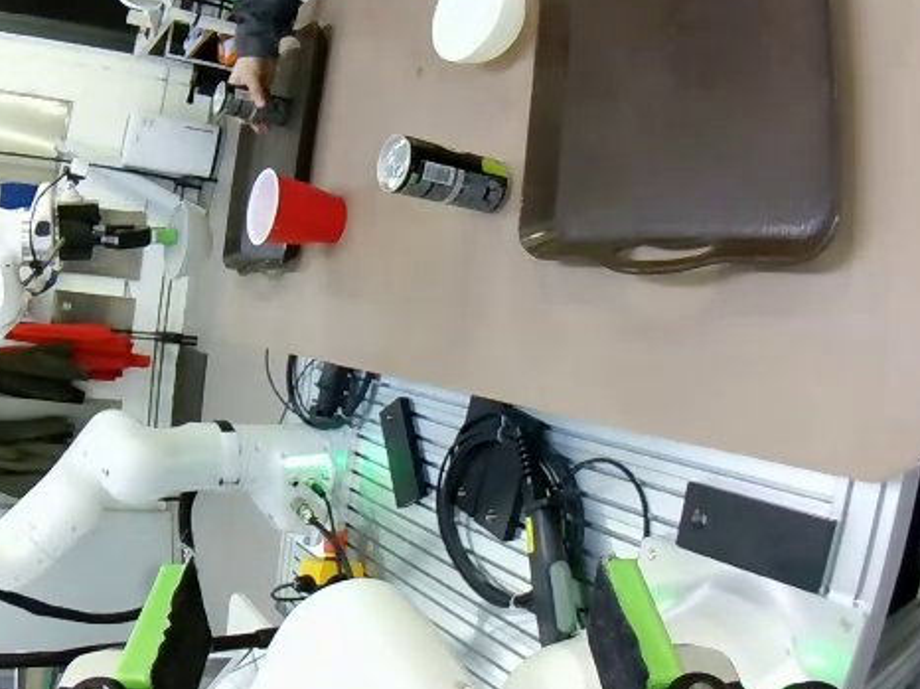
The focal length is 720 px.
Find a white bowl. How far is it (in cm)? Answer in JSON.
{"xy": [478, 20], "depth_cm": 61.5}
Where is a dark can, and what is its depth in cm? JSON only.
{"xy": [421, 168], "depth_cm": 58.9}
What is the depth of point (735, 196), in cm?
43.6
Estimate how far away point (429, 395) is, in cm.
99.4
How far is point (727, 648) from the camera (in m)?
0.480
